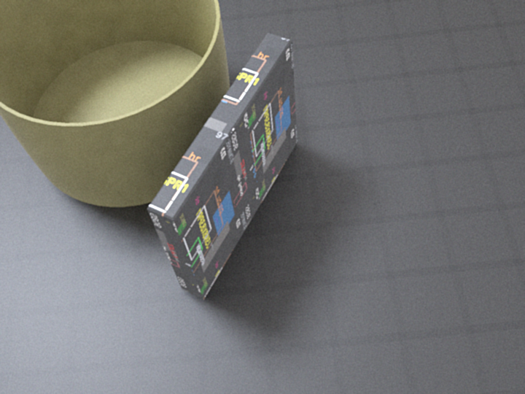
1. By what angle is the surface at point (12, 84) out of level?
approximately 88 degrees
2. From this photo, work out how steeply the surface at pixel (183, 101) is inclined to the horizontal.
approximately 90 degrees
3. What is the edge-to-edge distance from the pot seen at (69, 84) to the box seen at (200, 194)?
approximately 2.2 centimetres
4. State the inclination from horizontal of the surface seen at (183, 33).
approximately 87 degrees
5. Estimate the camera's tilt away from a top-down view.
approximately 32 degrees
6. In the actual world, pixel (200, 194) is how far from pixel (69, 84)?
approximately 17.2 centimetres
